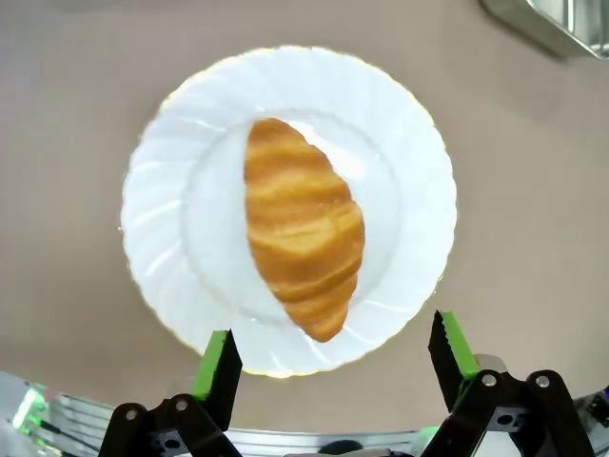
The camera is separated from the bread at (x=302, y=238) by 183 millimeters.
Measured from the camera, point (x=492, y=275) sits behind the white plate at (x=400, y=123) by 61 millimeters.
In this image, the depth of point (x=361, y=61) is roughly 190 millimeters.
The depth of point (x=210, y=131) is 195 millimeters.
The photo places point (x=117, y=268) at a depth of 220 millimeters.
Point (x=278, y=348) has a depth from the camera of 242 millimeters.
